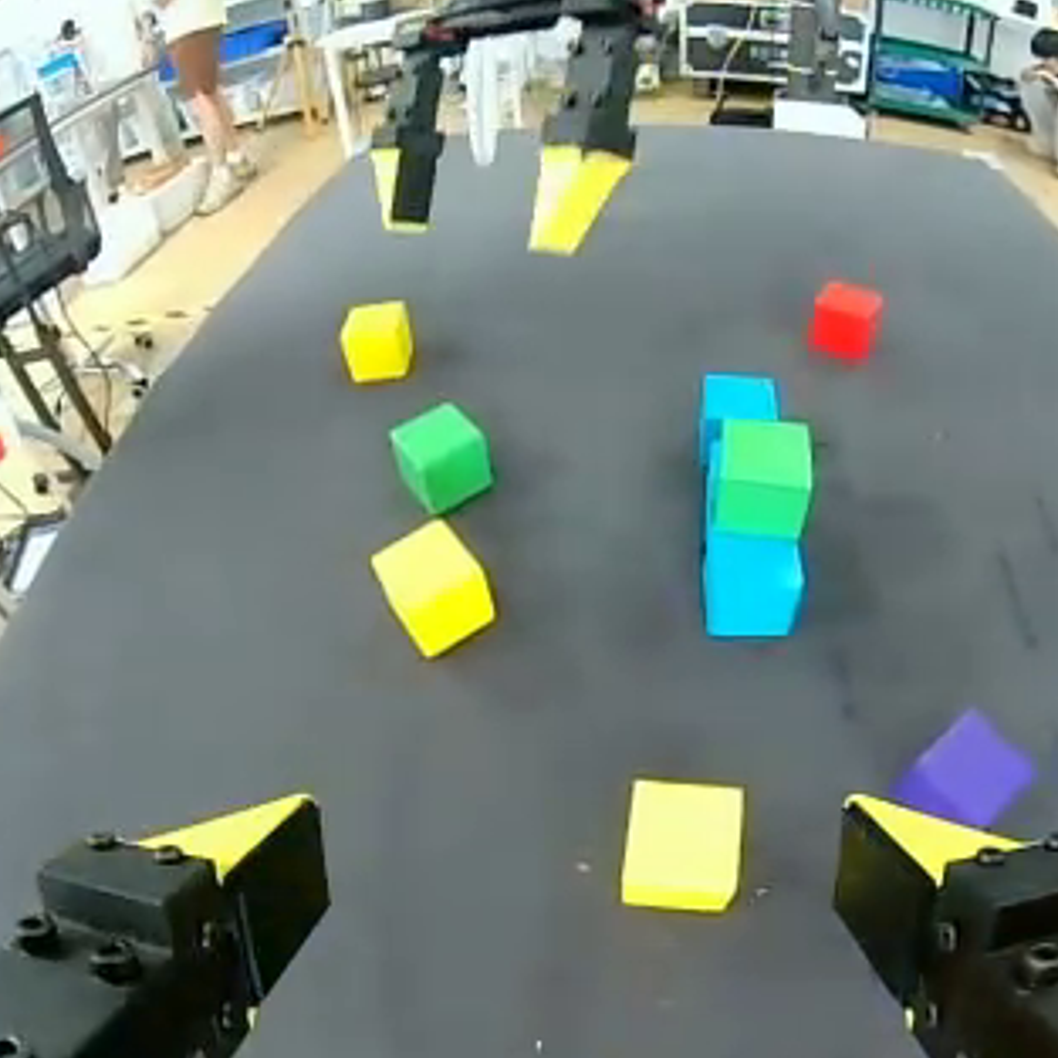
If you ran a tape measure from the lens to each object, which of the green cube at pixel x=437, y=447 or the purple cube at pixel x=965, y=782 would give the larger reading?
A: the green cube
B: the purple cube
A: the green cube
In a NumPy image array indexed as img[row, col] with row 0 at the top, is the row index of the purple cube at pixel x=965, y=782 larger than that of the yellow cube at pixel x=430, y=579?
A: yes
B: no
A: yes
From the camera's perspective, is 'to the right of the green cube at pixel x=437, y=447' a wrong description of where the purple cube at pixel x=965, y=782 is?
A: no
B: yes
A: no
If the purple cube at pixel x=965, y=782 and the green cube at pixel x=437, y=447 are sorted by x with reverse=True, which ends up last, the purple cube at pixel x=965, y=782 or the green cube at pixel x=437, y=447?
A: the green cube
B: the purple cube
A: the green cube
